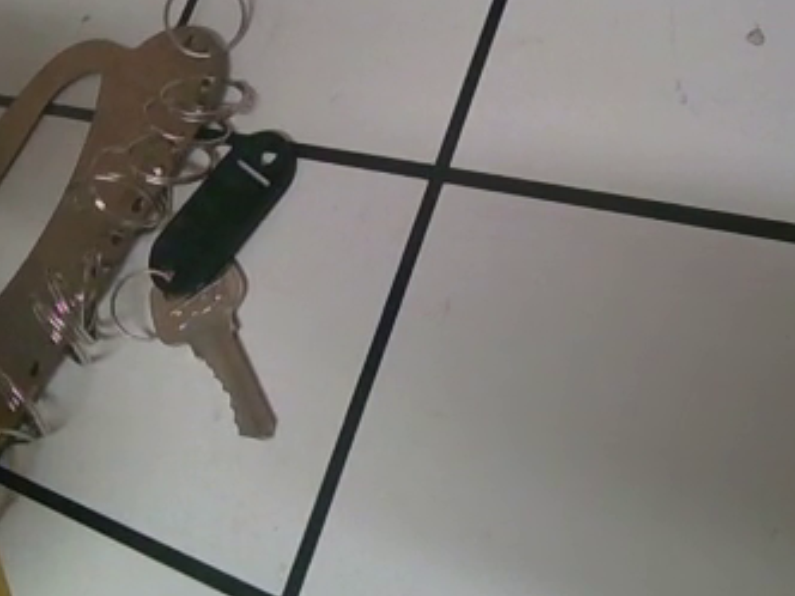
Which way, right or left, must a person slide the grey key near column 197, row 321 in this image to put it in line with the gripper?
Right.
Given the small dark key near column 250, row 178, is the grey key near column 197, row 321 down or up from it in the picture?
Down.
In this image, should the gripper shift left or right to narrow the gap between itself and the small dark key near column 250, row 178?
Left.
